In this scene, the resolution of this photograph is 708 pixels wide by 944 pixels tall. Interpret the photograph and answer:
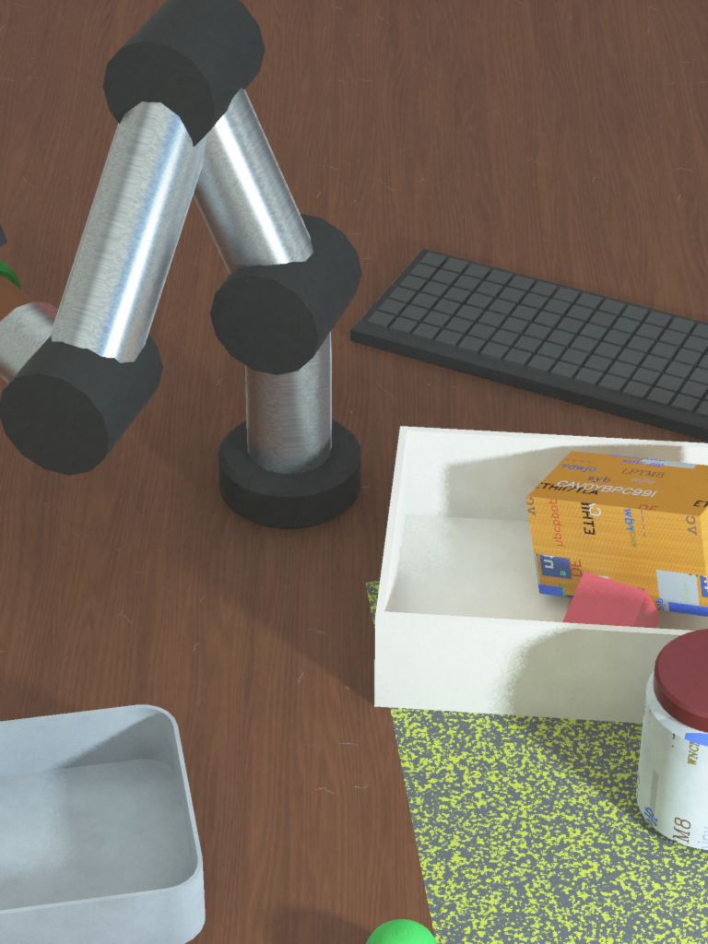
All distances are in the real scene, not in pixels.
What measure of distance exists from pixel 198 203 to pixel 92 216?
80mm

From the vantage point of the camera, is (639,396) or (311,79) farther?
(311,79)

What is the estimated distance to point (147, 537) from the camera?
170.3 cm

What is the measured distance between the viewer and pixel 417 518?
1716mm

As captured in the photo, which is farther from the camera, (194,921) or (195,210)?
(195,210)

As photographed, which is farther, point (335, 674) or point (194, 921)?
point (335, 674)

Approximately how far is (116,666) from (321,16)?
0.93 meters

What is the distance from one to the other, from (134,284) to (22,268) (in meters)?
0.45

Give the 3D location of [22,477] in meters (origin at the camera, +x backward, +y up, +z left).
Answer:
(-1.758, -0.004, 0.236)

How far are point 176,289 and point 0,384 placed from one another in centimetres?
18.2

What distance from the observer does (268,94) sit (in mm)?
2210

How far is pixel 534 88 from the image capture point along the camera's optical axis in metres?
2.22

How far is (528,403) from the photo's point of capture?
6.008 ft

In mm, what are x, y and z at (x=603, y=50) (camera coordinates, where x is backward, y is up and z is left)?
(-2279, 389, -230)

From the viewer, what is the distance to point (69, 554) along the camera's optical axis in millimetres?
1688

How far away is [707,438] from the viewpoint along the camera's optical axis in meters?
1.79

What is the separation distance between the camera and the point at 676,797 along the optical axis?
1.45 metres

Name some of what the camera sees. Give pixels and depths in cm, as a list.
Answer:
- keyboard (546,340): 187.3 cm
